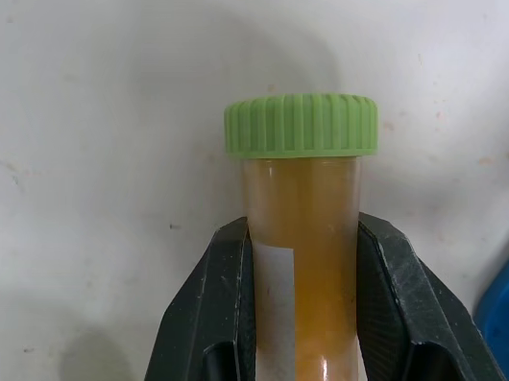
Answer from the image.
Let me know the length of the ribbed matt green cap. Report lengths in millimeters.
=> approx. 31 mm
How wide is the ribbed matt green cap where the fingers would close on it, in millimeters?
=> approx. 12 mm
